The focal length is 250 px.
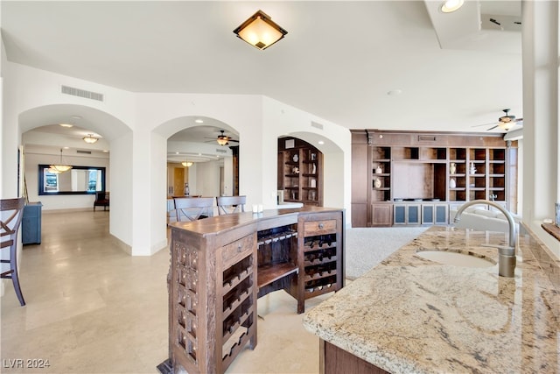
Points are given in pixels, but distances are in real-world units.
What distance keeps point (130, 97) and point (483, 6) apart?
15.5 feet

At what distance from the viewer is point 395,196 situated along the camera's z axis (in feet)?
25.6

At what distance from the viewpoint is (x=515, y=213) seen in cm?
746

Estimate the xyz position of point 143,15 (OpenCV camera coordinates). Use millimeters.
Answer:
(-1255, -1572, 2320)

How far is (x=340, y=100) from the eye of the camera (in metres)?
4.64

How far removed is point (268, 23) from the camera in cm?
219

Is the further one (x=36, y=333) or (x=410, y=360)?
(x=36, y=333)

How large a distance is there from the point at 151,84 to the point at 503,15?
4.30 meters

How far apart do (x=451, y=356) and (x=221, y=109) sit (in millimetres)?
4372

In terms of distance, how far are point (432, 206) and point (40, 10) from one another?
8643 mm

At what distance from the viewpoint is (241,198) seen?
3.06m

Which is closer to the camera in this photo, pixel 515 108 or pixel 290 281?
pixel 290 281

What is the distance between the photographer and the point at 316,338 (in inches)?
86.6

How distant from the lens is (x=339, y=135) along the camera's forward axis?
6.67 metres

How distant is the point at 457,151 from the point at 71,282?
9.72 meters

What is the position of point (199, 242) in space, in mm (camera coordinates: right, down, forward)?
(-488, 332, 1526)

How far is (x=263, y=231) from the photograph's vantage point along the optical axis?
8.31 ft

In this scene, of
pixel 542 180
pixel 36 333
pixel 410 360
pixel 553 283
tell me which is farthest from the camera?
pixel 36 333

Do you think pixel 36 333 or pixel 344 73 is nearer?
pixel 36 333

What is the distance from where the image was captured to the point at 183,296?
169 centimetres

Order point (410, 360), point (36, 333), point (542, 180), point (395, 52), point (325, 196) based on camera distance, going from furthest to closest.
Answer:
point (325, 196), point (395, 52), point (36, 333), point (542, 180), point (410, 360)

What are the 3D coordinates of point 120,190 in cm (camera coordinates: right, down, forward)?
(-306, 7, 484)

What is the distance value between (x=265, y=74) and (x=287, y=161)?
15.6ft
